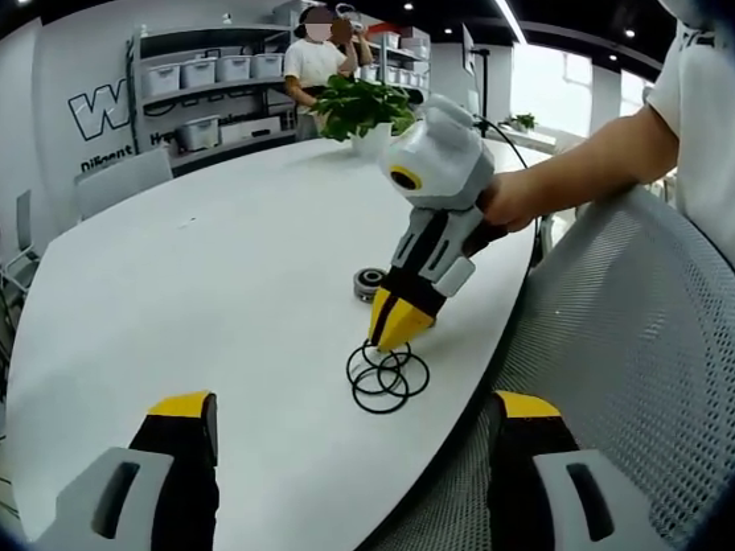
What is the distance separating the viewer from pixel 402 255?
0.246 m

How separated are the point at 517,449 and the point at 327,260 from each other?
1.083 feet

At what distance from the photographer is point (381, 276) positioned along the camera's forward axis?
0.307 metres

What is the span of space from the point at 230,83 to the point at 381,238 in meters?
2.228

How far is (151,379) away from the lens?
19.8 centimetres

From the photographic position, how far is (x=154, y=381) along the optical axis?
19.8 cm

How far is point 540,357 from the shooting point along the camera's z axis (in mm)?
214

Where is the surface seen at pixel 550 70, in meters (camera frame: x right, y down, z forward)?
(3.473, -3.826, 3.317)

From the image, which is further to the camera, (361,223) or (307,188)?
(307,188)

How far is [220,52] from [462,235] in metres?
3.137

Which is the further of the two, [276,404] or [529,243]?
[529,243]

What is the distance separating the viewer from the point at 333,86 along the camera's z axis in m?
0.795

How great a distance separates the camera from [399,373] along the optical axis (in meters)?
0.228

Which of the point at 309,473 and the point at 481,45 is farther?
the point at 481,45

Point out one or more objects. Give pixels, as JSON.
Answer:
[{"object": "rings", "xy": [368, 283]}]

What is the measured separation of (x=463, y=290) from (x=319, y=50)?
1.871 meters

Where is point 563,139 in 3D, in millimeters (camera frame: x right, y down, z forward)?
(3711, -2535, 3836)

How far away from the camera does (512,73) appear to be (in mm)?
3807
